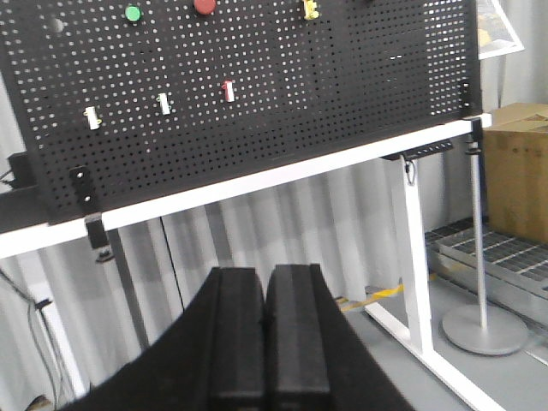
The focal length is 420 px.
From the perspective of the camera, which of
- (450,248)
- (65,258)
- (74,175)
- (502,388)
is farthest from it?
(450,248)

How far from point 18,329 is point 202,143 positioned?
107.3cm

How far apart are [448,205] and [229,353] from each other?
2.138 meters

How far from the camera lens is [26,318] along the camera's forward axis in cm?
140.0

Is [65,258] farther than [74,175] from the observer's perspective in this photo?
Yes

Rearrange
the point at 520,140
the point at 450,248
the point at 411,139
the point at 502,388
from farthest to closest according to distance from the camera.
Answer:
the point at 450,248 > the point at 520,140 > the point at 502,388 > the point at 411,139

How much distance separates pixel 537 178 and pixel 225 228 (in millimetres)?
1138

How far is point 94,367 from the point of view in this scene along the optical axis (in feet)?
4.875

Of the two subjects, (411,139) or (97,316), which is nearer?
(411,139)

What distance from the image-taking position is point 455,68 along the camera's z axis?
3.138 ft

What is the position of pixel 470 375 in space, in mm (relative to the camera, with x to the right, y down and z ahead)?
(638, 585, 1315)

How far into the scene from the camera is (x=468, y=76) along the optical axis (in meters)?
0.971

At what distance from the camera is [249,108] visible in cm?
81.2

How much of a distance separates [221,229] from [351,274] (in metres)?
0.587

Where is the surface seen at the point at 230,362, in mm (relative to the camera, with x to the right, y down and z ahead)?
(-6, 33, 80)

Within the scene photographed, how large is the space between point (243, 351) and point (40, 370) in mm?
1670

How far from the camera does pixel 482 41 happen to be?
46.61 inches

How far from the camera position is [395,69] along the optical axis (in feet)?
2.963

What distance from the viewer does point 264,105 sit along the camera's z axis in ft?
2.691

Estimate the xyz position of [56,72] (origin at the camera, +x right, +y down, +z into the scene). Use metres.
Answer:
(-0.339, -0.187, 0.699)

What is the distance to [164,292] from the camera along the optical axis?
1.503 meters

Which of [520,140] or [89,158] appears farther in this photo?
[520,140]

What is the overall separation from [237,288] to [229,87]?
2.319 ft
